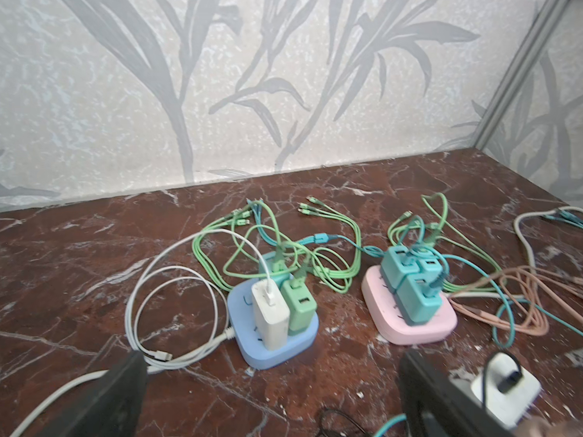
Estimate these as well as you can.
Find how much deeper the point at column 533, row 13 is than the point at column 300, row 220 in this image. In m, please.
0.147 metres
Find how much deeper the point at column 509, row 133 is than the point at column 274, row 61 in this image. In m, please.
0.257 metres
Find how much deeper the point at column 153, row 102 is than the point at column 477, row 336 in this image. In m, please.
0.089 metres
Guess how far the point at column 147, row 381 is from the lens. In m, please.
0.279 metres
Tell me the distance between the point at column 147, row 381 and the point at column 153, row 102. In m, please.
0.413 metres
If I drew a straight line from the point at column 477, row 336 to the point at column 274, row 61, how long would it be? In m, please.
0.519 metres
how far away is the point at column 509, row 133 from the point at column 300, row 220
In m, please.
0.660 metres
